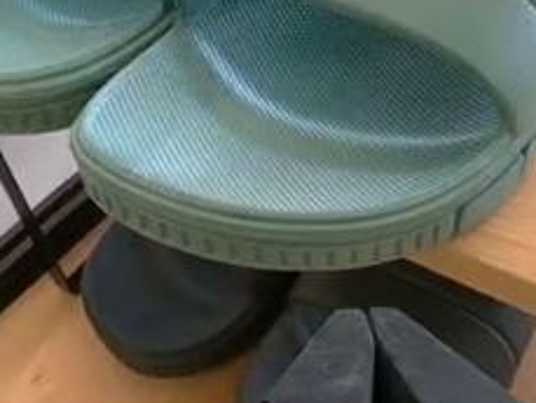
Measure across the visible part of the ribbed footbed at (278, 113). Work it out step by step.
True span: about 8.6 cm
Endpoints: (137, 62), (455, 178)
Apparent span = sqrt((455 - 137)^2 + (178 - 62)^2) = 338 px
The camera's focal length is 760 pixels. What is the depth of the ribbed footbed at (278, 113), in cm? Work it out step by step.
Depth = focal length * true span / apparent span = 760 * 8.6 / 338 = 19.3 cm
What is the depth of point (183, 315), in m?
0.320
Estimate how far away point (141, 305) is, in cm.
32.3
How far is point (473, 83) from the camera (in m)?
0.168
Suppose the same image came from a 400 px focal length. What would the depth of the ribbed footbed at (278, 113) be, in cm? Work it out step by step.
Depth = focal length * true span / apparent span = 400 * 8.6 / 338 = 10.2 cm
